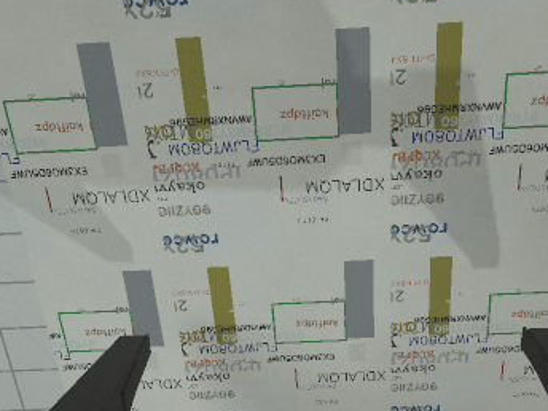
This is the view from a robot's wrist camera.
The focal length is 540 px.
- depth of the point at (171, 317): 6.9 inches
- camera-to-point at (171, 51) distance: 5.6 inches
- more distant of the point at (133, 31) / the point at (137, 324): The point at (137, 324)
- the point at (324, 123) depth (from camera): 5.8 inches
